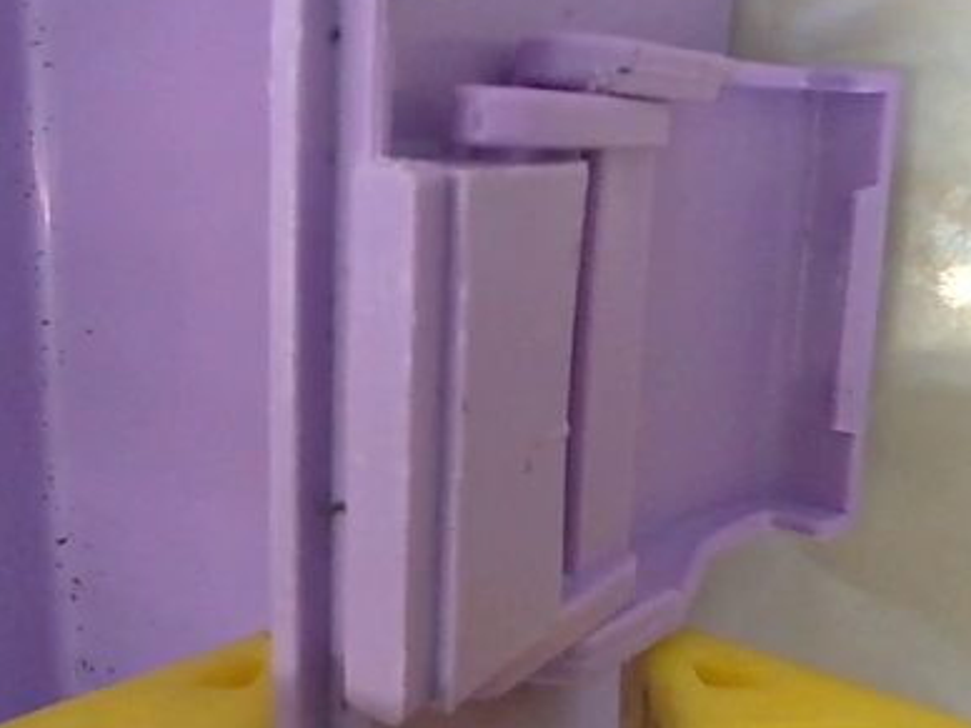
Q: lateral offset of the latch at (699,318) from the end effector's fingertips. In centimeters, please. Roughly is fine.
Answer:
Right by 2 cm
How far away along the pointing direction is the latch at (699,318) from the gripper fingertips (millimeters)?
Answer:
Roughly 7 mm
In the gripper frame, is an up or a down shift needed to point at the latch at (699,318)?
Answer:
Up
